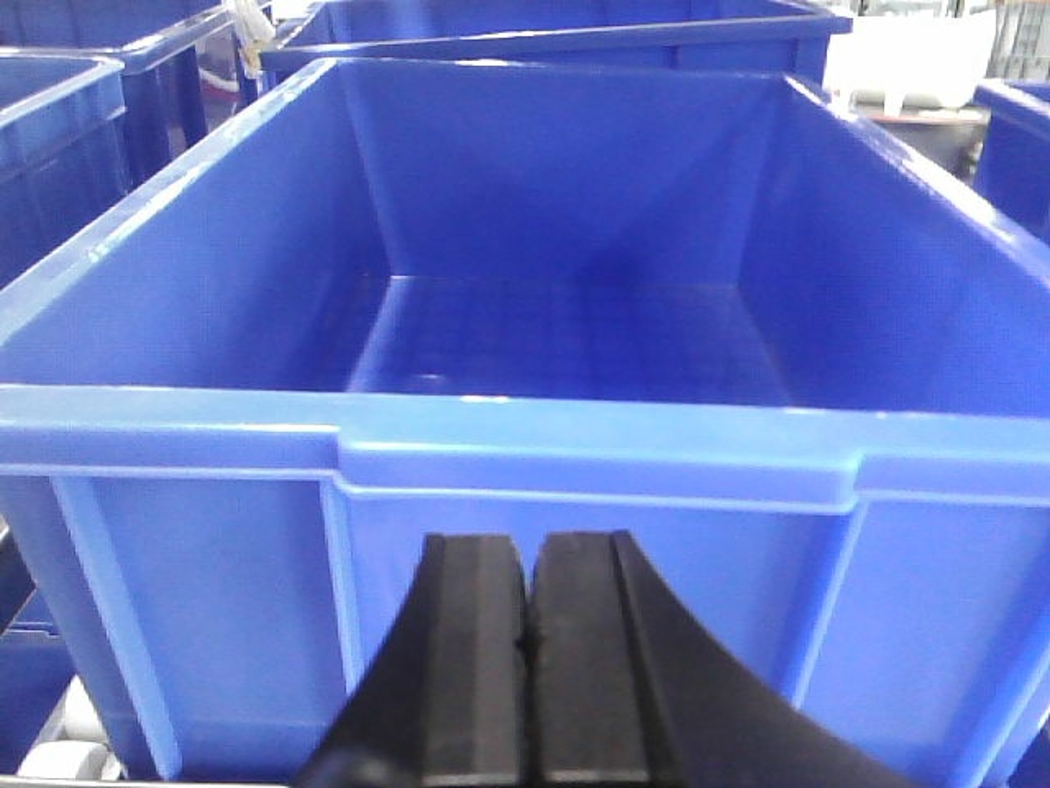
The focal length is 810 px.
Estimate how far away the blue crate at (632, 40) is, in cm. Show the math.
True size ≈ 44.3 cm
Endpoints: (273, 42), (827, 39)
Apparent size = √((827 − 273)² + (42 − 39)²) = 554 px
Depth = focal length × true size / apparent size = 810 × 44.3 / 554 = 64.8 cm
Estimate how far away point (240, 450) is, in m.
0.196
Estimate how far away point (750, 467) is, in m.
0.190
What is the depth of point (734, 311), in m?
0.622
